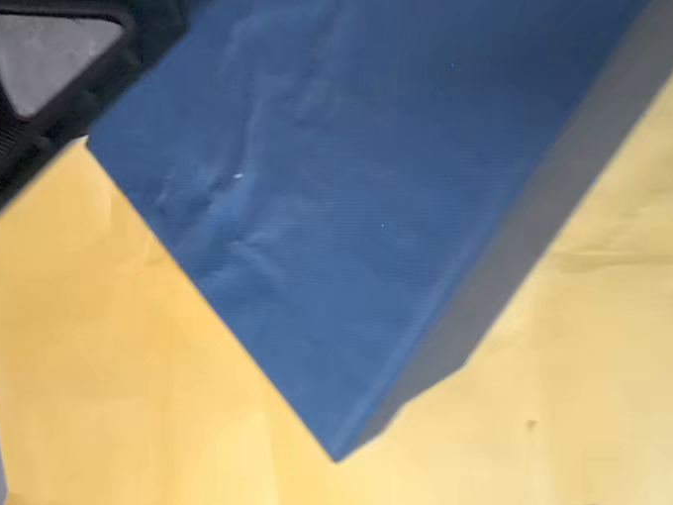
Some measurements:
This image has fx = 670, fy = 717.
camera range to the spot at [414, 60] = 147 mm.
measured depth of the spot at [611, 16] = 122 mm.
distance from camera to the spot at [133, 405] = 354 mm.
measured depth of the spot at [390, 256] = 158 mm.
which nearer the spot at [539, 87] or the spot at [328, 169] = The spot at [539, 87].
the spot at [657, 106] depth estimate = 188 mm.
d(the spot at [390, 256], the spot at [539, 87]) = 50 mm.
